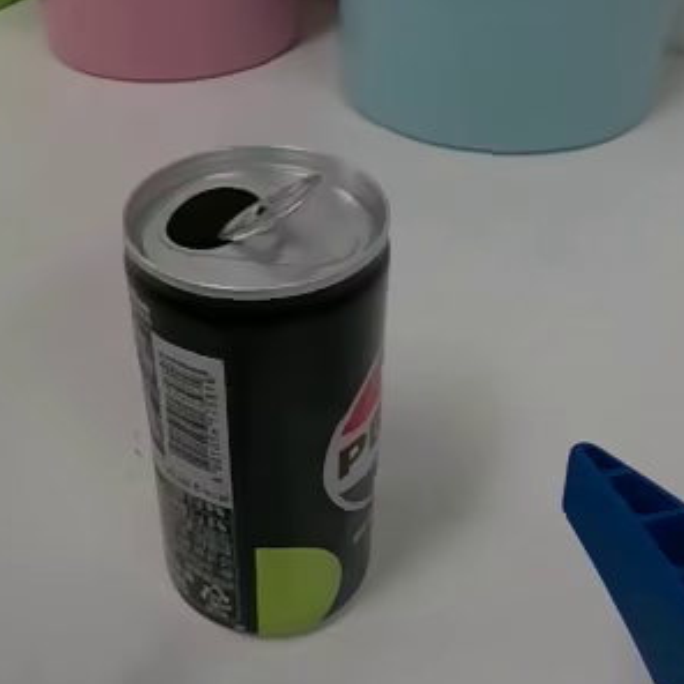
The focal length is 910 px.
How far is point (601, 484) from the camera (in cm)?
13.3
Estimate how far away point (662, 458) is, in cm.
24.9
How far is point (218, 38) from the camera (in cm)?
46.9
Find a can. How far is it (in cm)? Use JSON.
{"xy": [257, 393], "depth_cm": 16.6}
